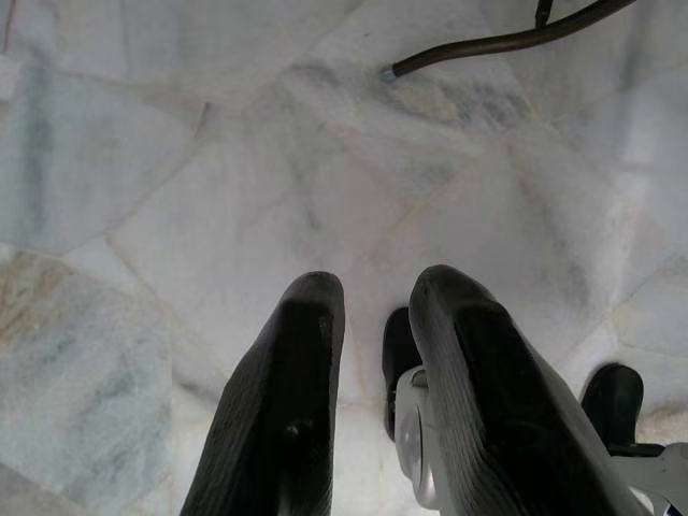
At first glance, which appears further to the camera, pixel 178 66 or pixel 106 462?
pixel 178 66

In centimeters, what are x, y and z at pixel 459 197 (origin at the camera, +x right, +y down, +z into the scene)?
(17.5, -9.4, 68.4)

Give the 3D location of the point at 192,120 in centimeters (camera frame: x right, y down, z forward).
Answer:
(-25.6, -22.7, 72.5)

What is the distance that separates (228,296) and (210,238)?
0.098m

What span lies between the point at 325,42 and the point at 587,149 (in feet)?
1.496

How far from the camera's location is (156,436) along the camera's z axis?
67.1cm

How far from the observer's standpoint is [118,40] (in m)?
0.768

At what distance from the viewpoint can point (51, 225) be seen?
0.721 m

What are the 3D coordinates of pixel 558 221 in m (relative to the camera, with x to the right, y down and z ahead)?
(0.325, -0.055, 0.674)

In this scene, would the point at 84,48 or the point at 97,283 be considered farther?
the point at 84,48

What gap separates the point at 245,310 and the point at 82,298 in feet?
0.885

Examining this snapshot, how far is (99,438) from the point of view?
67.6cm

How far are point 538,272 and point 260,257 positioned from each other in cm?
42.8

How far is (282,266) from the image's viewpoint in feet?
2.251

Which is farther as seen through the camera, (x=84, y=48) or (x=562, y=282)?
(x=84, y=48)

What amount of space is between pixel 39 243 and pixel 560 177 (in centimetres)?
84.7

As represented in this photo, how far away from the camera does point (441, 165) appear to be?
691 mm

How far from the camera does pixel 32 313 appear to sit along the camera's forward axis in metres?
0.705

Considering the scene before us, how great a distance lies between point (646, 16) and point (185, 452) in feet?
3.289

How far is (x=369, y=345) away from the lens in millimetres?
665

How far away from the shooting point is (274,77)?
72.3 centimetres
